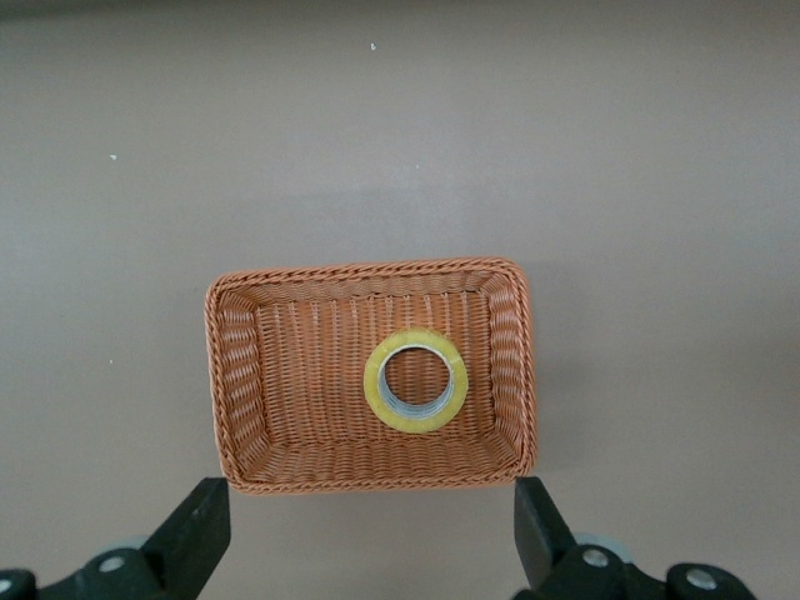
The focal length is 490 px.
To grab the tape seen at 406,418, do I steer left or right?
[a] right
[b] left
[a]
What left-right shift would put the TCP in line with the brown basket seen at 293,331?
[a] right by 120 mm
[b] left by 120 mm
[b]
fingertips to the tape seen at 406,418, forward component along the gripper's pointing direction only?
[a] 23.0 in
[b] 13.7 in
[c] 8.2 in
[b]
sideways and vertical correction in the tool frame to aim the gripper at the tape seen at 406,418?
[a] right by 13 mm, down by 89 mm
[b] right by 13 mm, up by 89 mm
[a]
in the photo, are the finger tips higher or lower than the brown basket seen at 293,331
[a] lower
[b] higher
[a]
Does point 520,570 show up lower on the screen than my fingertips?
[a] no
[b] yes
[b]
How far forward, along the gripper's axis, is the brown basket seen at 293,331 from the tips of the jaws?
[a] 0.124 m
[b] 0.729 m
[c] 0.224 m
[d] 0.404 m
[d]
